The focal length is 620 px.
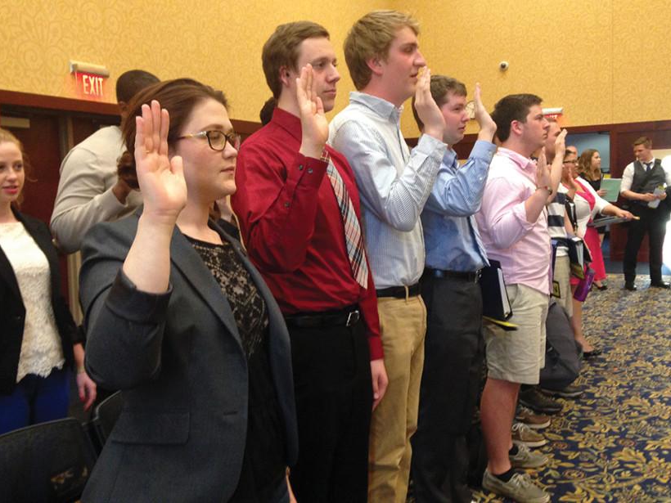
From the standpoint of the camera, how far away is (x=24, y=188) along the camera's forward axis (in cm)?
435

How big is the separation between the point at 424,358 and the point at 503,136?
1.28 metres

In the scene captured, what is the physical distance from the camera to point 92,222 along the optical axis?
2.13m

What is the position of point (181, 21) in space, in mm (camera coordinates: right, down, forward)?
(-1380, -2058, 5605)

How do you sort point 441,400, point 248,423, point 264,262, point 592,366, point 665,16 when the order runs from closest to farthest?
point 248,423 < point 264,262 < point 441,400 < point 592,366 < point 665,16

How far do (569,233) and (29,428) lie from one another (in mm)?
3481

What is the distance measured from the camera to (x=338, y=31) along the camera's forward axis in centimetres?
823

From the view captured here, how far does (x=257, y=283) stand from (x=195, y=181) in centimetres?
25

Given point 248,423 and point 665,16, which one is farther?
point 665,16

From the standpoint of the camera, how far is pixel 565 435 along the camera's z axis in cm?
333

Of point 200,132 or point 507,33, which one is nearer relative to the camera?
point 200,132

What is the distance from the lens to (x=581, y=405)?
3764mm

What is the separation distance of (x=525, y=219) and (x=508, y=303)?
0.35 m

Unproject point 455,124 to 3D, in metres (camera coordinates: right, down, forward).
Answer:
(0.48, -0.51, 2.51)

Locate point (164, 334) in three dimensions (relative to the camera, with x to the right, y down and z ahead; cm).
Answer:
(-30, 15, 110)

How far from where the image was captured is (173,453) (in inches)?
43.6

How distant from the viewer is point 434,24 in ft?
33.1

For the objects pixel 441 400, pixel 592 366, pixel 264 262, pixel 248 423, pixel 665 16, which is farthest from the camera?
pixel 665 16

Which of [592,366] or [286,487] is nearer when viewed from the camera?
[286,487]

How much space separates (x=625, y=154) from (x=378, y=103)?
8349mm

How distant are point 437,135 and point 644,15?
28.6 ft

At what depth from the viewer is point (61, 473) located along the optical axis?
4.13 ft

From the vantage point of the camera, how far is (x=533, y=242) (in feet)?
8.93
